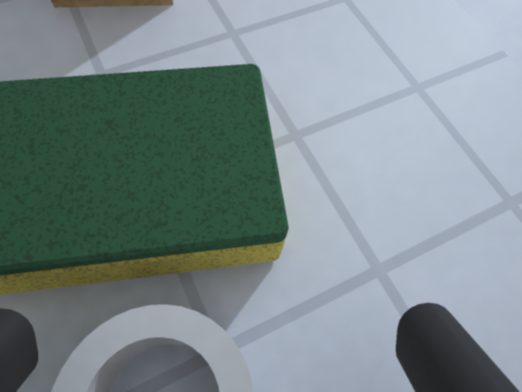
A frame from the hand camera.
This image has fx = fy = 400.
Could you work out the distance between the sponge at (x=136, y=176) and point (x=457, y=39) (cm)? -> approx. 15 cm
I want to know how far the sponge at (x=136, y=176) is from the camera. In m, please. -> approx. 0.11 m
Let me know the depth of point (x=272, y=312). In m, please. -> approx. 0.12 m
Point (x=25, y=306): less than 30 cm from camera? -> yes
